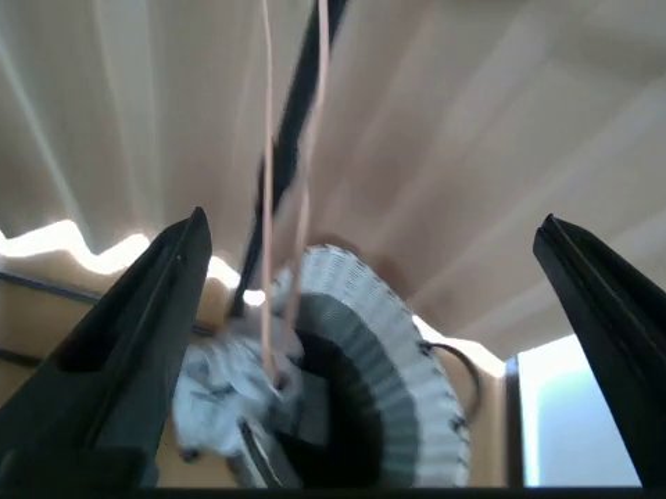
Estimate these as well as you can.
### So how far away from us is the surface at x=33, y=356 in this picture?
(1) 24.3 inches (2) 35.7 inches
(2) 35.7 inches

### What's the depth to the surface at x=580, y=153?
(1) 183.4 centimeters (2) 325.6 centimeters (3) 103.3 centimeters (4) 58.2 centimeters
(4) 58.2 centimeters

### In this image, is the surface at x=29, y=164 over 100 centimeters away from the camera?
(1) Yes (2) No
(2) No

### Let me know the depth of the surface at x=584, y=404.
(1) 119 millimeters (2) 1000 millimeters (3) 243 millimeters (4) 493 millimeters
(2) 1000 millimeters

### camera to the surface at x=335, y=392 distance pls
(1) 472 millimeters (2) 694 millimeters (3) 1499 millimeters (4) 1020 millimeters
(4) 1020 millimeters

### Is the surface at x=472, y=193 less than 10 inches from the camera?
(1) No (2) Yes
(1) No

